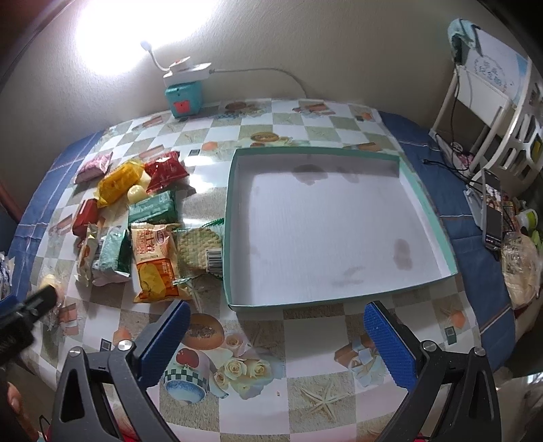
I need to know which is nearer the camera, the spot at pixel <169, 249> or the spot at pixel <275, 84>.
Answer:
Should be the spot at pixel <169, 249>.
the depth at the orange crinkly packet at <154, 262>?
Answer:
It's 7.6 inches away.
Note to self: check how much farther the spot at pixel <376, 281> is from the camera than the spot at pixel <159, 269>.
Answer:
By about 1.2 inches.
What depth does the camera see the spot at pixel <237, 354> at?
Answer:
The spot at pixel <237, 354> sits about 7.1 inches away.
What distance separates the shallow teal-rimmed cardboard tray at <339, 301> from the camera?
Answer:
It's 7.7 inches away.
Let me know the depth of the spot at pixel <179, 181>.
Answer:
It's about 11.6 inches away.
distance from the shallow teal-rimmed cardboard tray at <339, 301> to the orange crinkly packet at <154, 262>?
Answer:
Just about 7.6 inches.
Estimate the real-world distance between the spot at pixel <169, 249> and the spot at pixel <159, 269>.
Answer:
It's about 1.0 inches.
